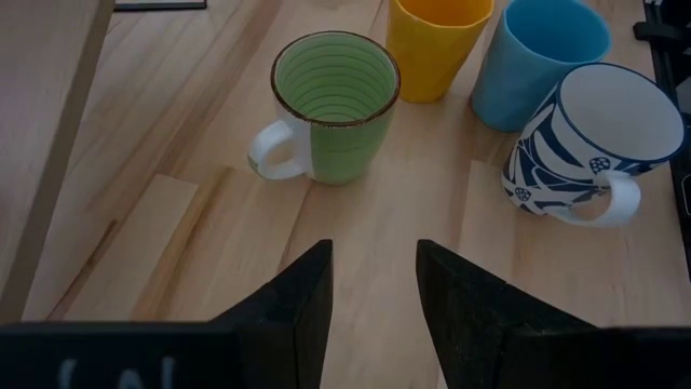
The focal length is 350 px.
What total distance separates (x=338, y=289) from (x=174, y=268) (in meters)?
0.13

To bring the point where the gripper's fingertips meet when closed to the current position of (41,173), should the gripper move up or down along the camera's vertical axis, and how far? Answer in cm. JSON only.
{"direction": "up", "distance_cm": 2.9}

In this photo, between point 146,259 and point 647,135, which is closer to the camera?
point 647,135

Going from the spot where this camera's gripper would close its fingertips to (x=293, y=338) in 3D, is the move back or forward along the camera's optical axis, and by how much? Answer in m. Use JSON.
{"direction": "back", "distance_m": 0.051}

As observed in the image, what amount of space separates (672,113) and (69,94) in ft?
1.17

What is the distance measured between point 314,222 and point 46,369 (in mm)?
265

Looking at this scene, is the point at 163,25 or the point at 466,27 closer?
the point at 466,27

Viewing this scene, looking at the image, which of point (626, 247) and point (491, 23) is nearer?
point (626, 247)

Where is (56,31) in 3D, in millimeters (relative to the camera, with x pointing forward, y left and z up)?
(179, 150, 86)

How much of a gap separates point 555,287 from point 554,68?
6.93 inches

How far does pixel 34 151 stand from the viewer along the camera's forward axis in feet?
0.48

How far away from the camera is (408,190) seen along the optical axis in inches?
12.56

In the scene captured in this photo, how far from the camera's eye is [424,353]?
0.26m

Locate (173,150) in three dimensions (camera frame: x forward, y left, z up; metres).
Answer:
(0.322, 0.161, 0.044)

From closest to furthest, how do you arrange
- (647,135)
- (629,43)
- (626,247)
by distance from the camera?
1. (647,135)
2. (626,247)
3. (629,43)

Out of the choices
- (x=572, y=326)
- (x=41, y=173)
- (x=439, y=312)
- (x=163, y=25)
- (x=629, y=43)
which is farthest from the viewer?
(x=629, y=43)

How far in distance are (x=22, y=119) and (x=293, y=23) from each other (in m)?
0.32

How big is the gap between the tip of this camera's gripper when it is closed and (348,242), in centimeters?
18.5

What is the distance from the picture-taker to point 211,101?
351mm

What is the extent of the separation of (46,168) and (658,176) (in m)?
0.48

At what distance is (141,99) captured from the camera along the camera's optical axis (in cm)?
34.6

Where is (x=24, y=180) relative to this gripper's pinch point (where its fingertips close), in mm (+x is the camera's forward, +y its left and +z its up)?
(30, 141, 26)

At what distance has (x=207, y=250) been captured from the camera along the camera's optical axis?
28.2 cm

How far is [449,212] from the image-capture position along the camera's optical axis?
1.024 feet

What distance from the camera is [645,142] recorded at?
0.24 metres

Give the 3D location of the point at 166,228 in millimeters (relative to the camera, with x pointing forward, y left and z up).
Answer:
(288, 150, -25)

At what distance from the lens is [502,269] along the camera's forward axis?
29.1 cm
